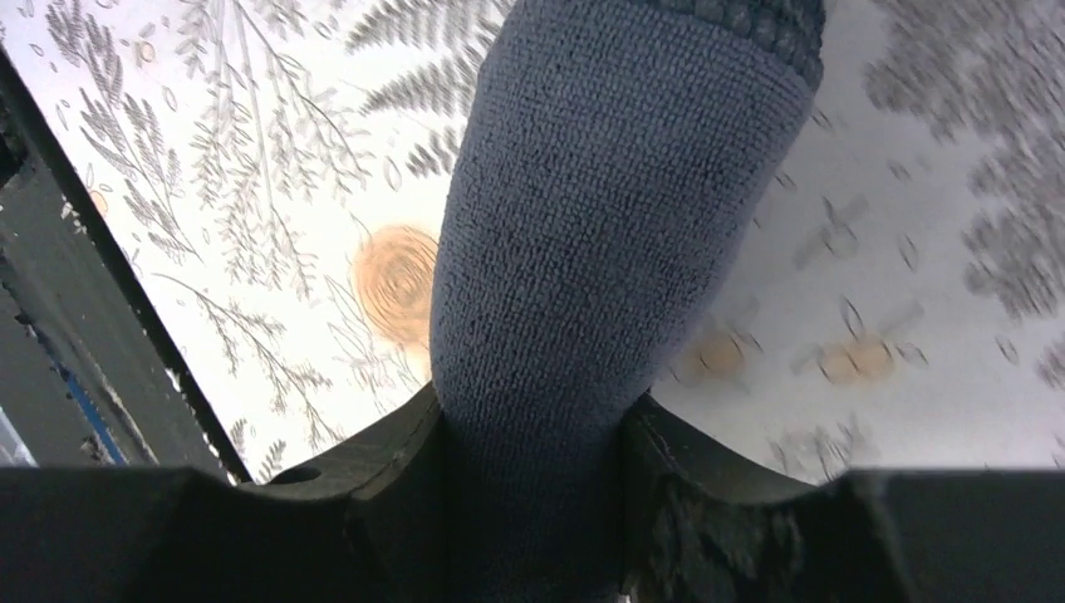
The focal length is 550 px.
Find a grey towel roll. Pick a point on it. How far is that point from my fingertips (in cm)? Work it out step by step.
Where the fingertips would meet: pixel (534, 371), depth ≈ 14.9 cm
Grey towel roll: pixel (603, 226), depth ≈ 8.5 cm
Ahead = object depth - fingertip depth = 8.5 - 14.9 = -6.4 cm
Right of the fingertips ≈ 1.1 cm
Down from the fingertips ≈ -3.0 cm
Total distance = √(ahead² + right² + down²) = √((-6.4)² + 1.1² + (-3.0)²) = 7.2 cm
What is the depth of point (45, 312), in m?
0.236
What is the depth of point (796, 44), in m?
0.081
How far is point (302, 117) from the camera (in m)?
0.171
